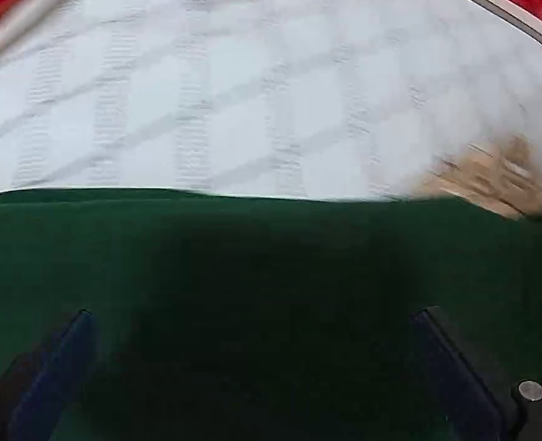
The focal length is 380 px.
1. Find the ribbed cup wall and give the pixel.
I don't see any ribbed cup wall in this image.
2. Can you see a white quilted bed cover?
yes
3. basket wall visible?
no
